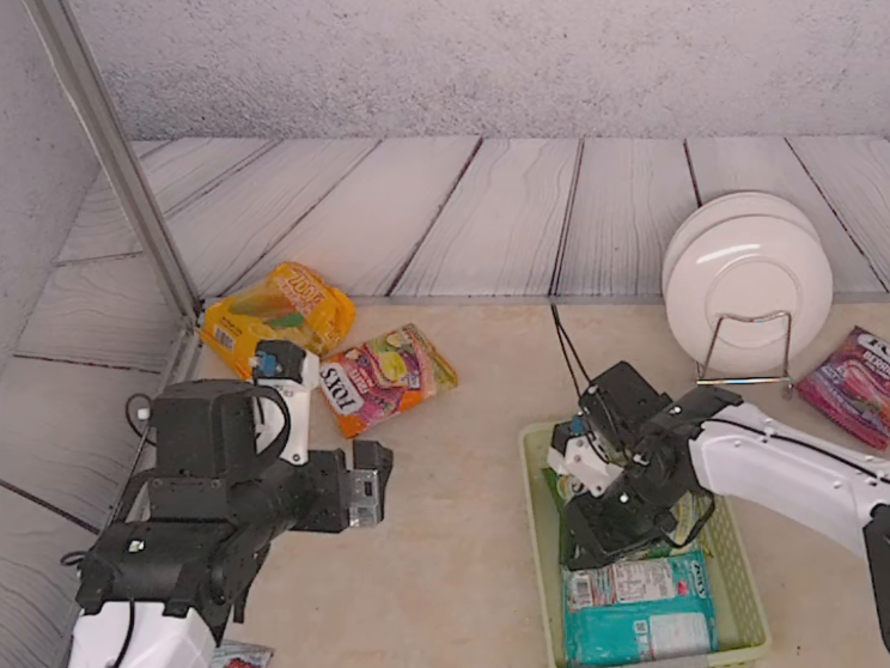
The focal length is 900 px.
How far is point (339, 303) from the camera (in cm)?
117.4
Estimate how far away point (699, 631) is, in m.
0.904
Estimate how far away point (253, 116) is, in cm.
105.7
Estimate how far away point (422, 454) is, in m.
1.086
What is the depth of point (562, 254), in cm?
121.1
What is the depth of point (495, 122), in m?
1.065
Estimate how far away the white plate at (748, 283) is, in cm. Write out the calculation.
True size ≈ 19.9 cm
Edge pixels: (663, 283), (833, 283)
Size in the image = 833 − 663 = 170 px
Distance from the camera = focal length × true size / size in the image = 900 × 19.9 / 170 = 105.4 cm
